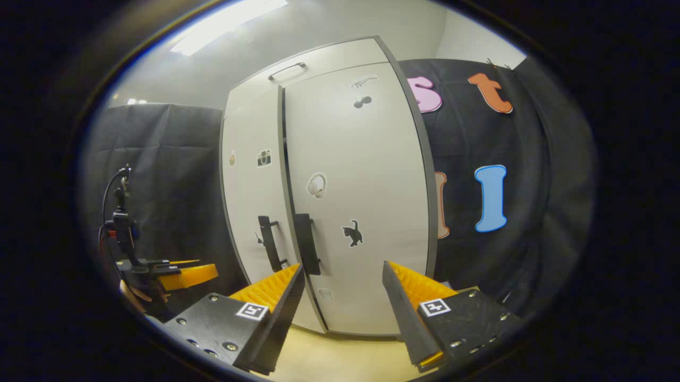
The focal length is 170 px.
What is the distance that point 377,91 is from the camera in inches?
9.53

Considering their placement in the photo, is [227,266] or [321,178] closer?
[321,178]

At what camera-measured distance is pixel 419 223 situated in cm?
24.7

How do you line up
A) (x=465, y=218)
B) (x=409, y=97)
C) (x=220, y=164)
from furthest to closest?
(x=465, y=218), (x=220, y=164), (x=409, y=97)

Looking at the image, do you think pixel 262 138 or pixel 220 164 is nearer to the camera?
pixel 262 138

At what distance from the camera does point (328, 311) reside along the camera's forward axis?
32.6 centimetres

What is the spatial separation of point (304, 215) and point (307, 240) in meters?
0.05

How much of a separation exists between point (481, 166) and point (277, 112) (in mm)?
649

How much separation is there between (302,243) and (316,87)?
0.34 m

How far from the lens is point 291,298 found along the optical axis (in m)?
0.09

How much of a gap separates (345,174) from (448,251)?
21.12 inches

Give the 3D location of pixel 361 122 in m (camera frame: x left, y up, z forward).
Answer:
(-0.035, 0.139, 0.258)

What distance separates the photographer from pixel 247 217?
1.119 feet

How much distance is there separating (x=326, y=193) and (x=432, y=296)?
0.24 m

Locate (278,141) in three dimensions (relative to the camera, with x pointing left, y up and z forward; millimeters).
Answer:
(116, 116, 289)

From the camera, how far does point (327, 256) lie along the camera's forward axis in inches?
11.84

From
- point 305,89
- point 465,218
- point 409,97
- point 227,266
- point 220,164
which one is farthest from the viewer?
point 227,266

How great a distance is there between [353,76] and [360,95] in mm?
60

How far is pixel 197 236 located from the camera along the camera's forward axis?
1.995 ft

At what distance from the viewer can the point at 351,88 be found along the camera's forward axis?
0.26 meters

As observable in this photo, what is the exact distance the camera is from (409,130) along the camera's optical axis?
236 mm

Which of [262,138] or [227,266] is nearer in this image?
[262,138]

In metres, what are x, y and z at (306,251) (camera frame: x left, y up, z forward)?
(0.061, -0.113, 0.284)
